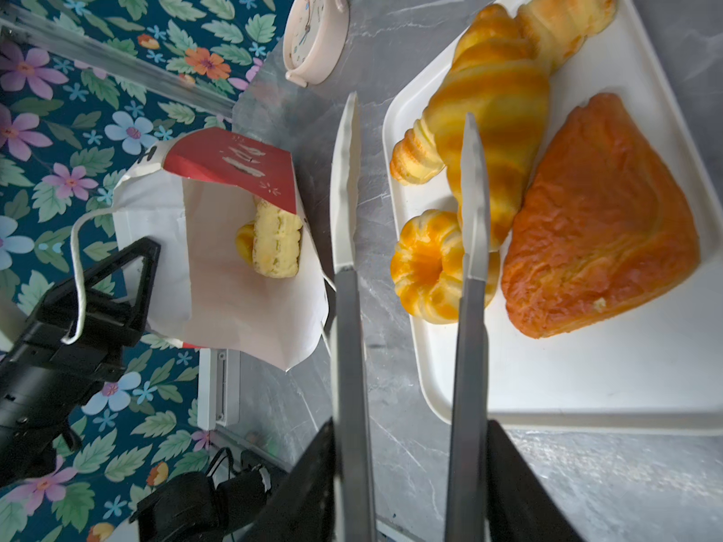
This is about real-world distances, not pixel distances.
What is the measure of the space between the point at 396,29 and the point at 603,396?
0.396 m

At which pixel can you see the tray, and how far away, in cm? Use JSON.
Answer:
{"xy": [613, 385], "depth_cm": 16.5}

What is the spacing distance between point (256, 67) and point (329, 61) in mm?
386

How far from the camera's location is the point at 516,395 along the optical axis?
21.3 centimetres

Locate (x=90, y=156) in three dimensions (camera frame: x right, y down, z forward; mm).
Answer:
(-537, -220, 708)

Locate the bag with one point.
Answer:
[218,290]

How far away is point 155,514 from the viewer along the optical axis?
1.395ft

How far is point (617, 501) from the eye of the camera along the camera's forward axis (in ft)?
0.536

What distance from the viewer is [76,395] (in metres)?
0.295

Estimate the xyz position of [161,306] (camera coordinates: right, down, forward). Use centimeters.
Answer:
(-19.2, 3.1, 33.6)

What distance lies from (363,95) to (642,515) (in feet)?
1.454

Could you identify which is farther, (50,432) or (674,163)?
(50,432)

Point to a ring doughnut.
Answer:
(424, 267)

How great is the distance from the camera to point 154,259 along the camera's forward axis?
1.027 ft

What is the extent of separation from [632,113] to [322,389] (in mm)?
411

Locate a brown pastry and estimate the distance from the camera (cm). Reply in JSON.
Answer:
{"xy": [598, 220], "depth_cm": 13.9}

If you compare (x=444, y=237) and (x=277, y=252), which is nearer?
(x=444, y=237)

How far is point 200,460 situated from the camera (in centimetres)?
76.5

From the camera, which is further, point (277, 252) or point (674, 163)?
point (277, 252)

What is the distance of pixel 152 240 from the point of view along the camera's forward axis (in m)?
0.312

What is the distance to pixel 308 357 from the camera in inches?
17.87
